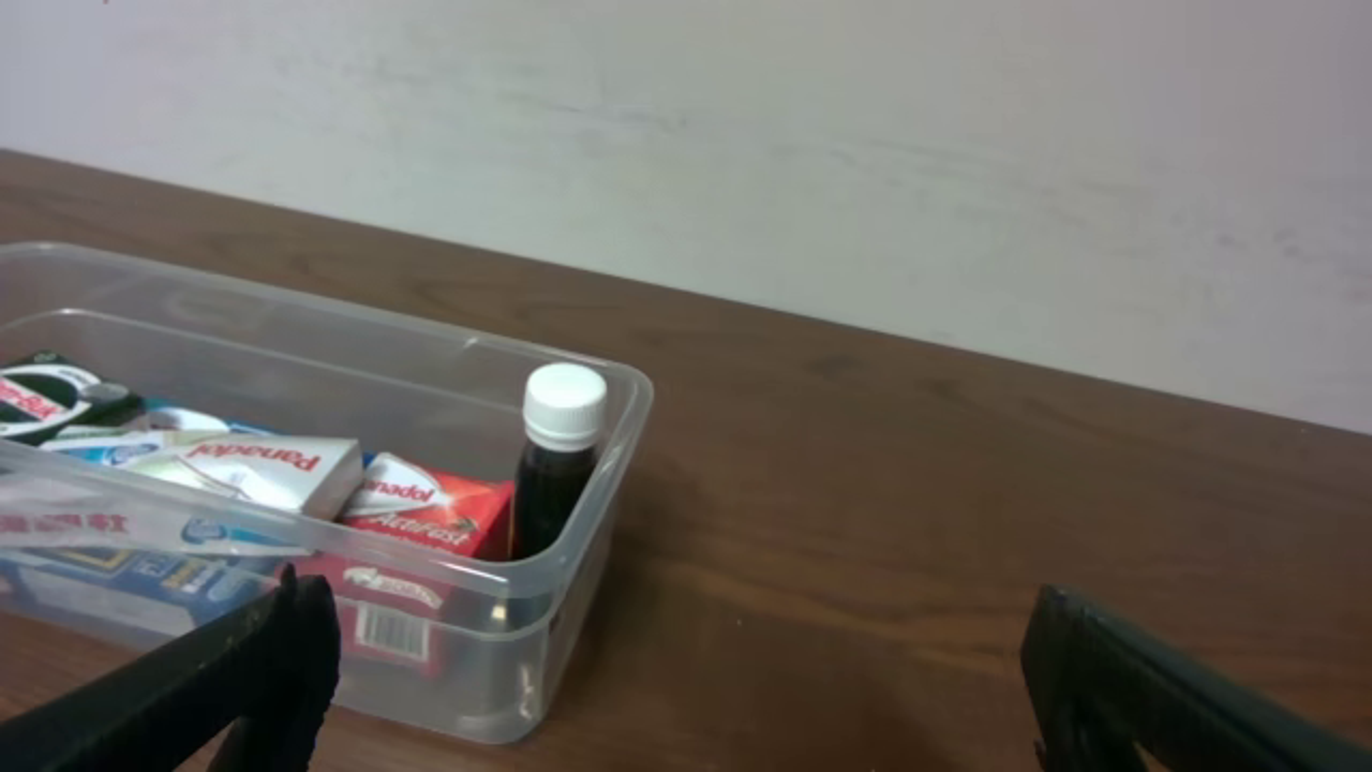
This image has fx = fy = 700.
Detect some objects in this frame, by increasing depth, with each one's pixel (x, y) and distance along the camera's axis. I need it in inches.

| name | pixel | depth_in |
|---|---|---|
| dark bottle with white cap | [564, 402] | 9.8 |
| black and green package | [43, 393] | 12.2 |
| clear plastic bin | [438, 395] | 13.2 |

